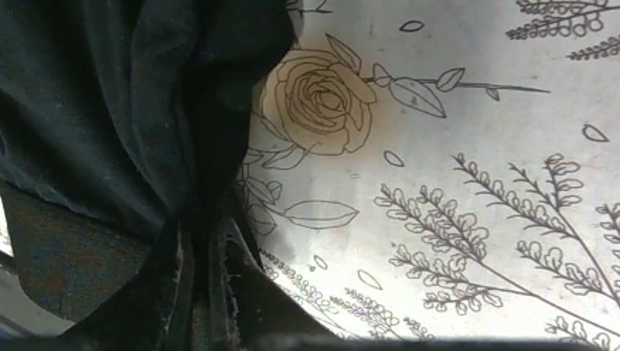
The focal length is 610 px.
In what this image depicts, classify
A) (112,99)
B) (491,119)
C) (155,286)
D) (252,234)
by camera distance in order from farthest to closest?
1. (252,234)
2. (112,99)
3. (491,119)
4. (155,286)

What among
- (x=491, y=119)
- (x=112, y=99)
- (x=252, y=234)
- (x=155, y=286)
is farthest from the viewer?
(x=252, y=234)

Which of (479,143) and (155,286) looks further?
(479,143)

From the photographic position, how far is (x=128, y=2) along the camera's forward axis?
128 millimetres

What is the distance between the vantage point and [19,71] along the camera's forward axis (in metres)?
0.15

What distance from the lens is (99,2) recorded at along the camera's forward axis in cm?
13.3

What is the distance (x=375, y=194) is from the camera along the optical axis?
14.2 cm

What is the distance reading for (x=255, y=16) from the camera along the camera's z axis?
123mm

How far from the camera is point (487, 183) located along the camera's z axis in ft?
0.42

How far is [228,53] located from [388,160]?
41 millimetres

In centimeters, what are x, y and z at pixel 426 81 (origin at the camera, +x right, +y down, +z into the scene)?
(2.2, -1.8, 12.2)

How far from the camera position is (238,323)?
0.275 feet

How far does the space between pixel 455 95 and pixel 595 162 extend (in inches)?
1.03

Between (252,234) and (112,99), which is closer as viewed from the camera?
(112,99)

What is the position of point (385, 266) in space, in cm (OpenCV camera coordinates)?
(1.7, 2.2, 15.3)

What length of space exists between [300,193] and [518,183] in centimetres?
5.0

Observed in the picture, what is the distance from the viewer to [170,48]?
0.405 ft

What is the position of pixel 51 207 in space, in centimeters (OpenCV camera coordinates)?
(-8.0, 1.0, 18.0)

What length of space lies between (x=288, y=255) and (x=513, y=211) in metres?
0.06

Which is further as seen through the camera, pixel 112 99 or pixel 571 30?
pixel 112 99

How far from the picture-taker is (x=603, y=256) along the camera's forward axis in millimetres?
125

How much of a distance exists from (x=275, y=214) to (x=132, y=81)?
52mm
